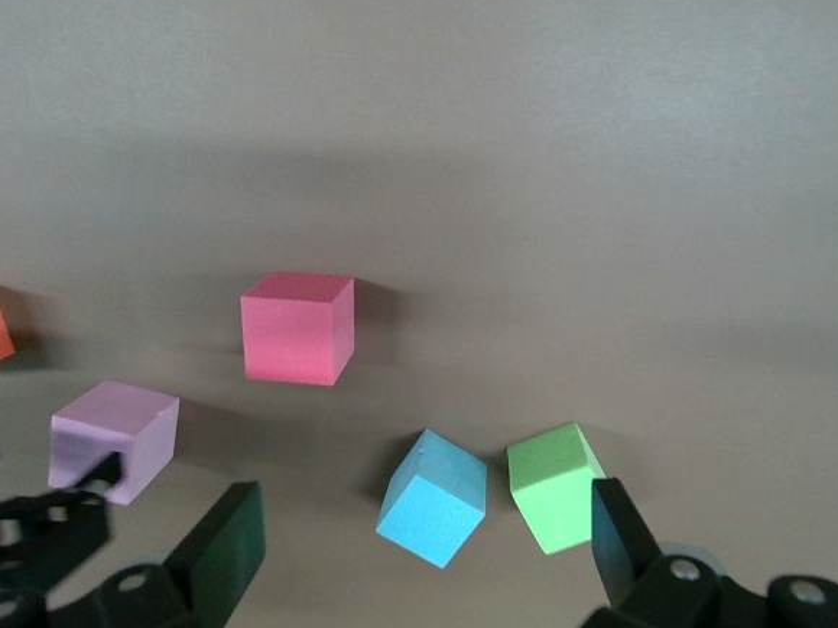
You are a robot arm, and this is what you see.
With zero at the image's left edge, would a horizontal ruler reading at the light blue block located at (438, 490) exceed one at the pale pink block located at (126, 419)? Yes.
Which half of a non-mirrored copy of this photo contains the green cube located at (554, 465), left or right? Right.
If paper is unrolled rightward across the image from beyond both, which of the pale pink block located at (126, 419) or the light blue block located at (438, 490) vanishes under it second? The light blue block.
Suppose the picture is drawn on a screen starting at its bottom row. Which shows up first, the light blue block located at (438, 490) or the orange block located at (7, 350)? The light blue block.
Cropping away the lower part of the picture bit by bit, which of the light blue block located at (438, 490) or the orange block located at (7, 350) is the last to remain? The orange block.
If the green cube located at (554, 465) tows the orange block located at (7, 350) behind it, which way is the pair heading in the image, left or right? Right.
